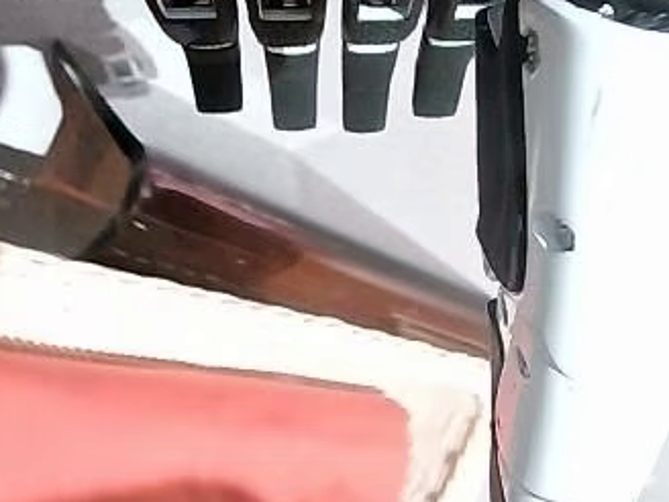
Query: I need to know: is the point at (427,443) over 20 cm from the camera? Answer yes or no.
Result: Yes.
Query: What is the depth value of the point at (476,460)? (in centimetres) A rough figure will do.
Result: Estimated at 36 cm.
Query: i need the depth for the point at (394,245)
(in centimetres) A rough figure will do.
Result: About 83 cm.
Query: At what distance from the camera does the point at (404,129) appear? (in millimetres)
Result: 793 mm, roughly.
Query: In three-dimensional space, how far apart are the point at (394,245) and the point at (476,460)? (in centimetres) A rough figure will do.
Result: They're about 48 cm apart.
